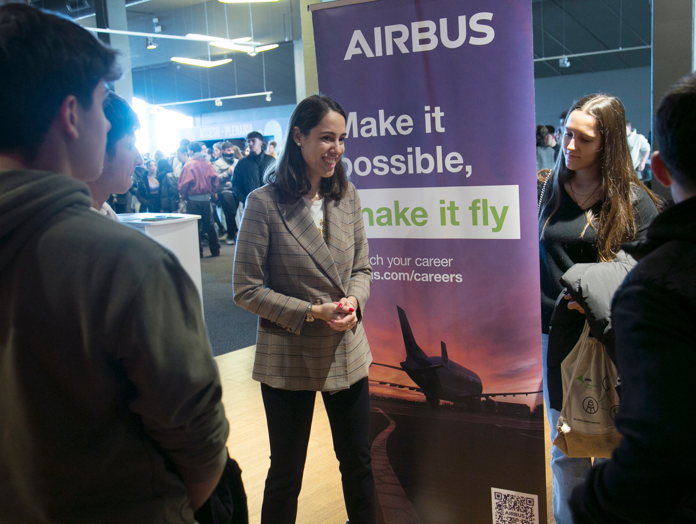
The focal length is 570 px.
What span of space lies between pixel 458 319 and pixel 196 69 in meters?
18.1

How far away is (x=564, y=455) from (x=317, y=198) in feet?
4.26

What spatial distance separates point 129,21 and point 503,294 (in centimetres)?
1421

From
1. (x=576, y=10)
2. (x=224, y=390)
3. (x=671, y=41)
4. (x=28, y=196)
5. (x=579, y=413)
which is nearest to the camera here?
(x=28, y=196)

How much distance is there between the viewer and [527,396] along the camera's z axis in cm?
207

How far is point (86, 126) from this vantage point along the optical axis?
0.83 meters

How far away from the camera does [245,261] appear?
176 cm

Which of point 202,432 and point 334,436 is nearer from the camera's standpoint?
point 202,432

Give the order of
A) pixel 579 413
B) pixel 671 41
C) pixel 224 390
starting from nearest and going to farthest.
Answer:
pixel 579 413, pixel 671 41, pixel 224 390

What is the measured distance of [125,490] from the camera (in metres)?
0.82

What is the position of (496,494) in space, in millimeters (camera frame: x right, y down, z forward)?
(550, 859, 2111)

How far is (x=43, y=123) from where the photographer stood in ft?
2.58

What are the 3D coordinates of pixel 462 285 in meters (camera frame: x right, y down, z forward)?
(0.42, 0.09, 2.09)

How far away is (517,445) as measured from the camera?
2.06 metres

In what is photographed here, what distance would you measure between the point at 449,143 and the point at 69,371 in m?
1.56

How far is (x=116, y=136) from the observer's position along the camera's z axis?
142 cm

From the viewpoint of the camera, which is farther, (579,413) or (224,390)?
(224,390)

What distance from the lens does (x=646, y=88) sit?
14.0 m

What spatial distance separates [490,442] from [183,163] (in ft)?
28.1

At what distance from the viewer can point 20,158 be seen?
797mm

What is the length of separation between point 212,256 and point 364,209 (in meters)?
7.72

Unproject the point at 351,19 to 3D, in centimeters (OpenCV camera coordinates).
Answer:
(1, -89, 210)

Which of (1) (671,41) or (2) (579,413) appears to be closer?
(2) (579,413)
